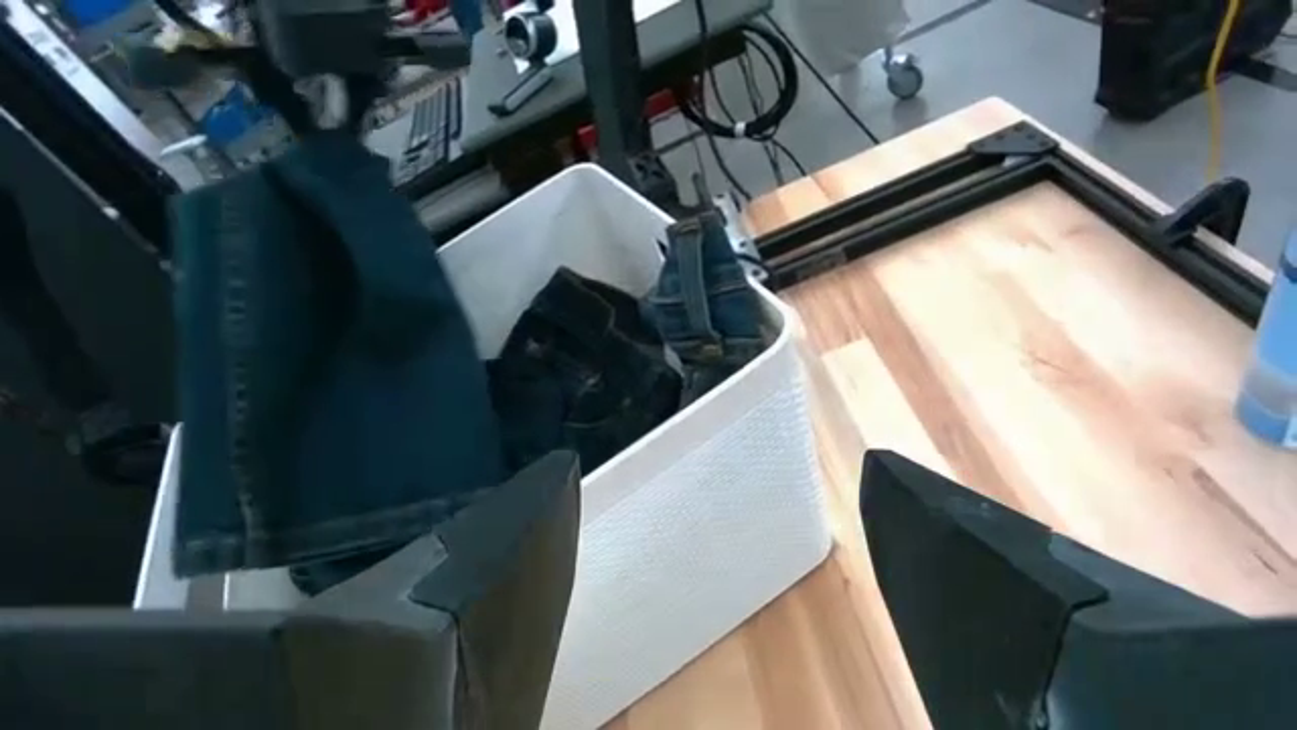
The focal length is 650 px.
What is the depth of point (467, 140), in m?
0.902
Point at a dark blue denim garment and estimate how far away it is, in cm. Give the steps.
Pixel: (700, 305)
Edges: (655, 324), (749, 286)
Span in the image = √((749 - 655)² + (324 - 286)²) = 101 px
True span ≈ 5.2 cm
Depth = focal length × true span / span in the image = 650 × 5.2 / 101 = 33.5 cm
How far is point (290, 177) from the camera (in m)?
0.312
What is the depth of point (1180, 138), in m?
1.843
